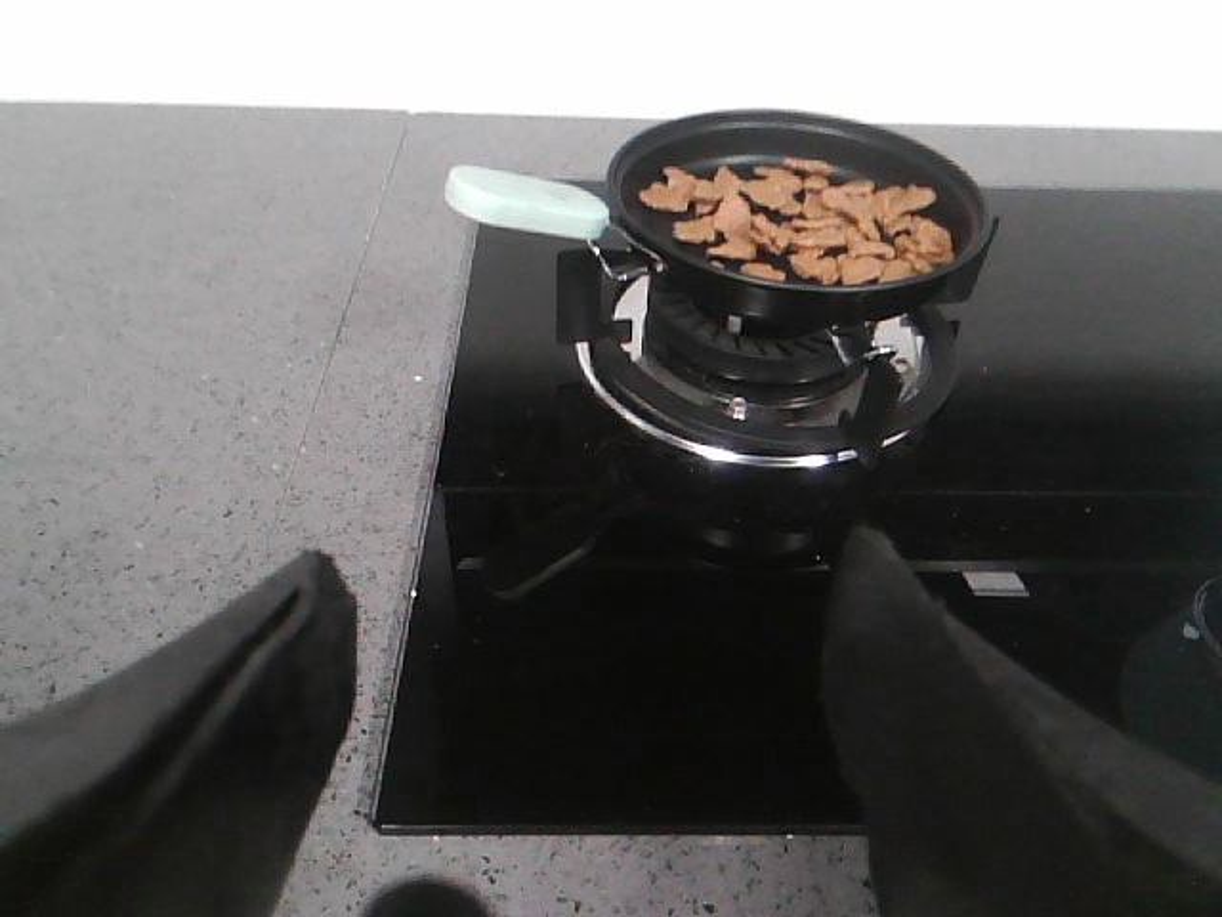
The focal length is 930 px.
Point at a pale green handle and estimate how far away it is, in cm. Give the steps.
Pixel: (489, 195)
Edge pixels: (445, 187), (608, 220)
Size in pixels = sqrt((608 - 445)^2 + (220 - 187)^2) = 166 px
Real size: about 6.2 cm
Depth = focal length * real size / size in pixels = 930 * 6.2 / 166 = 34.7 cm
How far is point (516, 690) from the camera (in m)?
0.320
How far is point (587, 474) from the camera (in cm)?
39.7
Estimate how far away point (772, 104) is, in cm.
67.3
